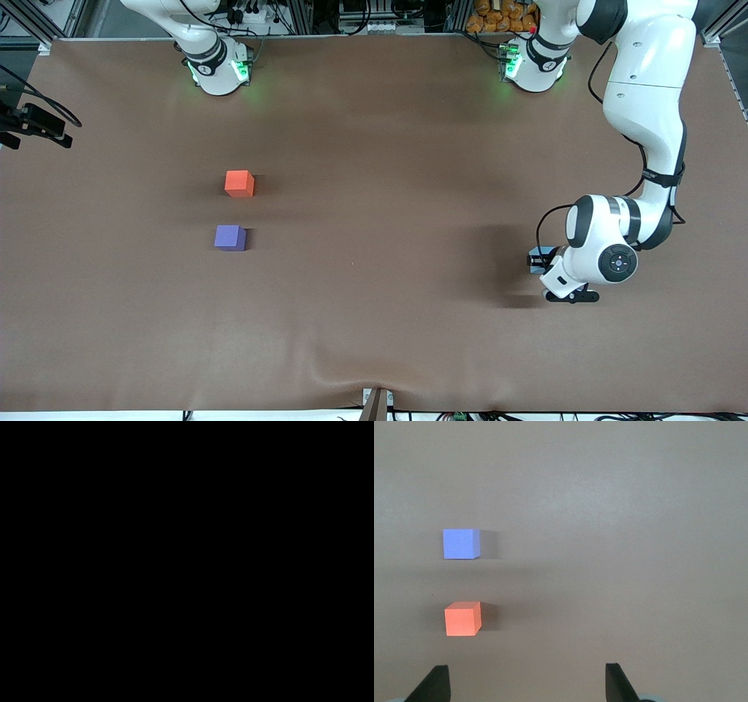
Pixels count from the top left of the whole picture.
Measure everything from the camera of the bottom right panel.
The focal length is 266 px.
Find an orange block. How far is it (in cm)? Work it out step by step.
Pixel: (462, 618)
Opposite edges: (444, 618), (481, 618)
Apparent size = 481 - 444 = 37 px
Physical size ≈ 8.0 cm
Depth = focal length * physical size / apparent size = 266 * 8.0 / 37 = 57.5 cm
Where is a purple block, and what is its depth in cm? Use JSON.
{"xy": [460, 543], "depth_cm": 53.4}
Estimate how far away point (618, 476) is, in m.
0.568
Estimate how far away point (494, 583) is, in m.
0.613
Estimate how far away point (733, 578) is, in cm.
60.2
